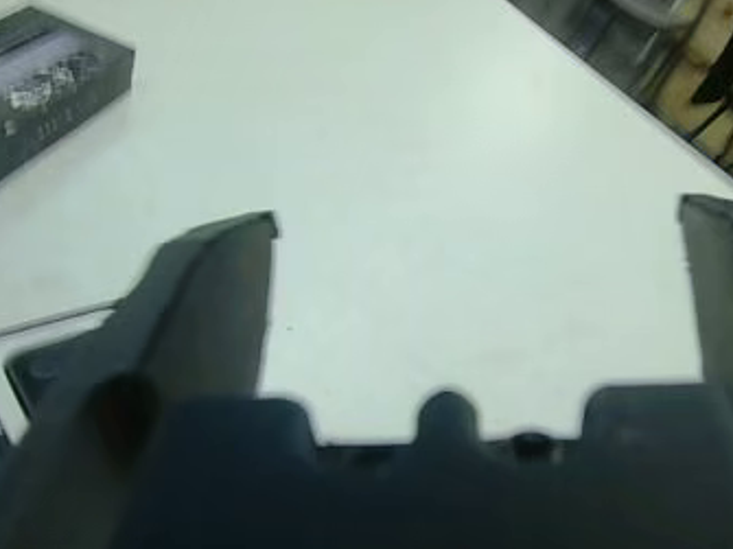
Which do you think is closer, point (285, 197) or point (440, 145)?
point (285, 197)

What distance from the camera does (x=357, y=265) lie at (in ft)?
1.04

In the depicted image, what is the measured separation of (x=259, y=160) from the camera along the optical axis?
1.153 feet

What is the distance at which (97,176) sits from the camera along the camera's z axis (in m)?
0.30

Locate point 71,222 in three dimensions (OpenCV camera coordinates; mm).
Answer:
(-117, -22, 281)

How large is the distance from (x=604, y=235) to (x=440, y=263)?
146 millimetres

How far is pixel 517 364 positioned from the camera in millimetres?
305

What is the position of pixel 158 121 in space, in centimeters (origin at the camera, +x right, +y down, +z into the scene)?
(-10.4, -7.8, 34.6)

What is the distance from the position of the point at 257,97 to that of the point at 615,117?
1.159 ft

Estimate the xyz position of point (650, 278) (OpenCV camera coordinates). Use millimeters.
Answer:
(183, 3, 398)

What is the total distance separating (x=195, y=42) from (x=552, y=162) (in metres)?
0.26

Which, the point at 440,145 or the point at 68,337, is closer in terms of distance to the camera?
the point at 68,337

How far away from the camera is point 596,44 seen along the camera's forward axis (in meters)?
2.90

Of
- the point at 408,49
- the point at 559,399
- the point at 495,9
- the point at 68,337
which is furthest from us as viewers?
the point at 495,9

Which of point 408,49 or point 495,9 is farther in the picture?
point 495,9

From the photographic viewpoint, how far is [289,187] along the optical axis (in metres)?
0.34

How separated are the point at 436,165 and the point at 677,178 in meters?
0.26

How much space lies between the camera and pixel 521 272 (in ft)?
1.17

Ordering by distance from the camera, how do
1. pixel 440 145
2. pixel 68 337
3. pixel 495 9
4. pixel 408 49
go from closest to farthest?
pixel 68 337 → pixel 440 145 → pixel 408 49 → pixel 495 9

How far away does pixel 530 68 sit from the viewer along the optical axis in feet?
1.92

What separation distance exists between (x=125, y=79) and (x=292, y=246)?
0.12 m

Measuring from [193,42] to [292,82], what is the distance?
6.2cm

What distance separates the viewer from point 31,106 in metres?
0.28
